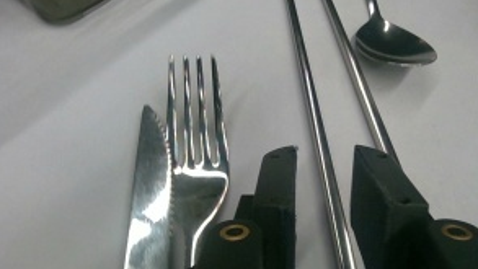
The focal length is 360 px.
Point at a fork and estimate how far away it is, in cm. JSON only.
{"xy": [199, 162], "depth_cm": 13.9}
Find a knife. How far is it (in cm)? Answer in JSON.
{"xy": [146, 263], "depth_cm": 11.8}
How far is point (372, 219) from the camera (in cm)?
8.3
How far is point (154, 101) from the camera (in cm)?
15.2
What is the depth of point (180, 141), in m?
0.142
